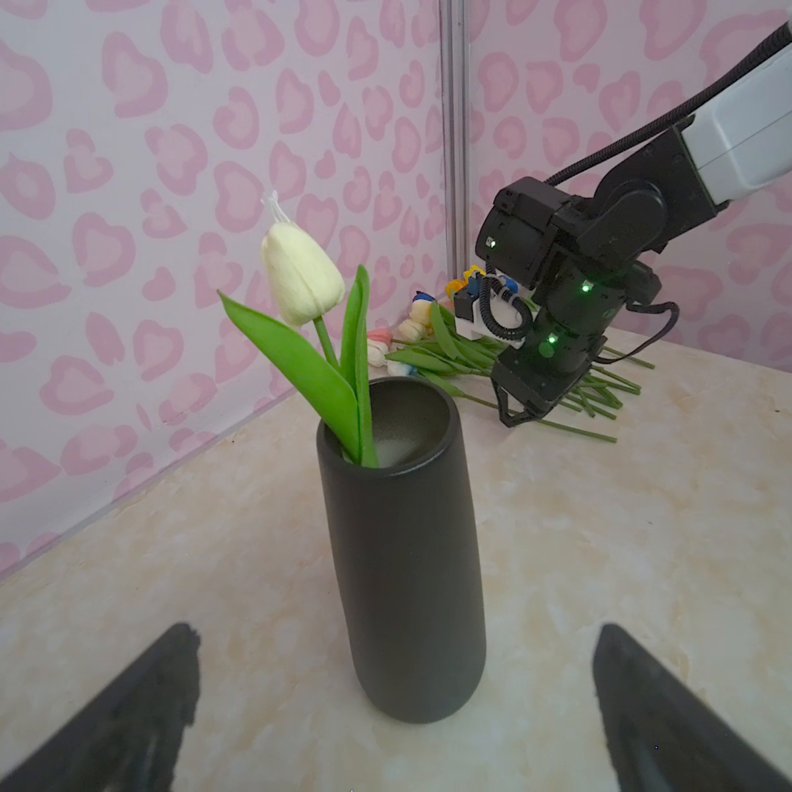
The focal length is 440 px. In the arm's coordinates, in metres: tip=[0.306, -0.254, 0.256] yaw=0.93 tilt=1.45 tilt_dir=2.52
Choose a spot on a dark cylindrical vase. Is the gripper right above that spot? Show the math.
Dark cylindrical vase: pixel (400, 507)
Spot straight below the gripper: below the image
Gap right in the image ≈ 0.000 m
Gap up in the image ≈ 0.089 m
Image right, in the arm's axes = (cos(yaw), sin(yaw)) = (cos(0.93), sin(0.93)) = (0.598, 0.802)
Image up, in the arm's axes = (-sin(yaw), cos(yaw)) = (-0.802, 0.598)
Move = gap right × image right + gap up × image up = 0.000 × (0.598, 0.802) + 0.089 × (-0.802, 0.598) = (-0.071, 0.053) m
Target = tip + move = (0.306, -0.254) + (-0.071, 0.053) = (0.235, -0.201) m
Length of the move = √((-0.071)² + 0.053²) = 0.089 m
Lined up (within 0.02 m)? 0.089 ≥ 0.02, so no
